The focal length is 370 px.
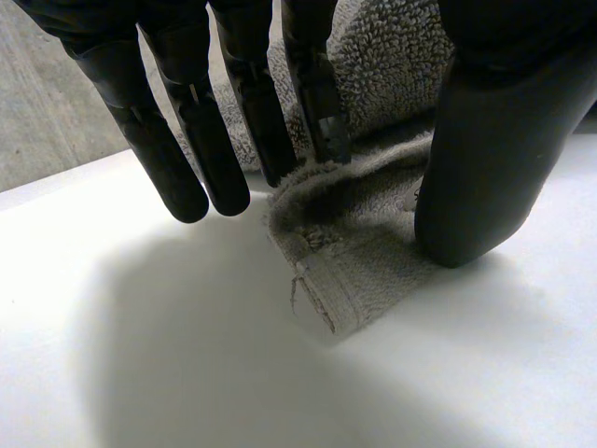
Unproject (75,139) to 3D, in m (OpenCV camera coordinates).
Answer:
(-0.287, -0.112, 0.465)

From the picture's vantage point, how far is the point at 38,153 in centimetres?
44.3

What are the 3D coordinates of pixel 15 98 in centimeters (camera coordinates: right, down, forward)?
(-32.8, -14.9, 41.9)

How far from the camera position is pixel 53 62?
0.434 meters

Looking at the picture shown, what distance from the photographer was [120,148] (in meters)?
0.500

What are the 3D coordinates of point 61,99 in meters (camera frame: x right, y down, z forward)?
(-0.293, -0.157, 0.447)

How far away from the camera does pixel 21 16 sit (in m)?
0.409

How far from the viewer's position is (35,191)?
15.33 inches

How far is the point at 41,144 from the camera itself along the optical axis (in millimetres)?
443

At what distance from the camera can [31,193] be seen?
0.385 meters

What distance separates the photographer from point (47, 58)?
430 mm

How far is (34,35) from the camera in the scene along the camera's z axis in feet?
1.372
